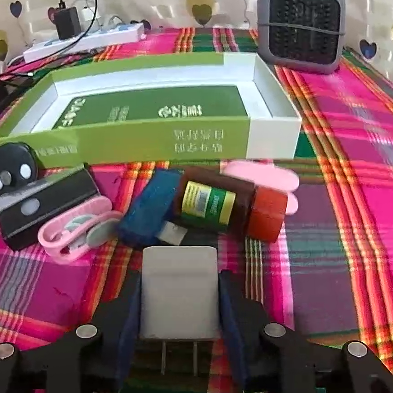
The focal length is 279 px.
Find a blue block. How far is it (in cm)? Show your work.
Pixel: (150, 208)
Edge pixels: (134, 198), (172, 217)
Apparent size = √((172 - 134)² + (217 - 198)²) = 42 px
True size ≈ 2.5 cm
Distance = focal length × true size / apparent size = 279 × 2.5 / 42 = 16.6 cm
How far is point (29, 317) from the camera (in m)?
0.125
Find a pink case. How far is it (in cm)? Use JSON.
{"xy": [75, 233], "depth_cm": 14.0}
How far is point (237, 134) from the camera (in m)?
0.177
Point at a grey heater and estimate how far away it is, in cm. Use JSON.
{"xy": [300, 24], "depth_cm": 26.5}
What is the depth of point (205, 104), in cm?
25.1
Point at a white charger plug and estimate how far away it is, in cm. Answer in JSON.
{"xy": [180, 293], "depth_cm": 10.7}
